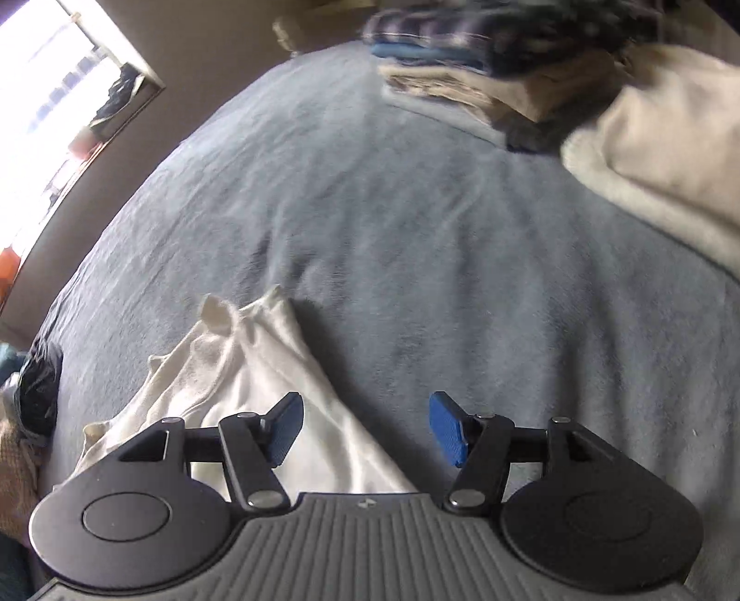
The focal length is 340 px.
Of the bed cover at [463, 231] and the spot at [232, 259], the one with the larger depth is the spot at [232, 259].
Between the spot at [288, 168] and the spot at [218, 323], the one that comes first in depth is the spot at [218, 323].
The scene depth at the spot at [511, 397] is 19.8 centimetres.
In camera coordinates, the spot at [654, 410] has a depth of 15.4 centimetres.
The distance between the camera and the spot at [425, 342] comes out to 24.0 centimetres.
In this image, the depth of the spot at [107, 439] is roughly 31.2 centimetres.
